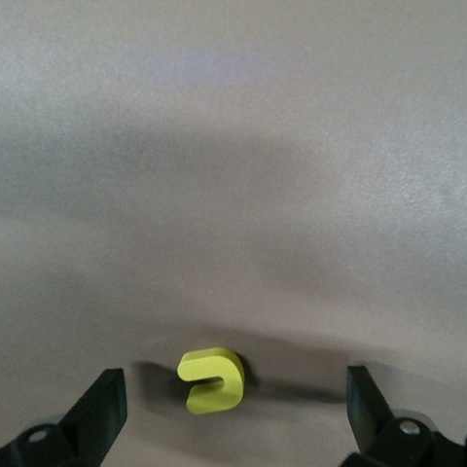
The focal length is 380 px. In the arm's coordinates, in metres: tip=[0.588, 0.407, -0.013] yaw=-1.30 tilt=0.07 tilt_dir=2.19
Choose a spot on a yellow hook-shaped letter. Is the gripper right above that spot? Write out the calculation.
Yellow hook-shaped letter: at (232, 382)
Where the gripper would land: (237, 372)
Offset right in the picture ≈ 0.000 m
Offset up in the picture ≈ 0.005 m (measured parallel to the ground, though from here the point appears below the landing spot)
Picture right, in the arm's axes = (cos(yaw), sin(yaw)) = (cos(-1.30), sin(-1.30)) = (0.267, -0.964)
Picture up, in the arm's axes = (-sin(yaw), cos(yaw)) = (0.964, 0.267)
Move = offset right × picture right + offset up × picture up = 0.000 × (0.267, -0.964) + 0.005 × (0.964, 0.267) = (0.005, 0.001) m
Target = tip + move = (0.588, 0.407) + (0.005, 0.001) = (0.593, 0.408) m
Length of the move = √(0.005² + 0.001²) = 0.005 m
Lined up (within 0.02 m)? 0.005 < 0.02, so yes
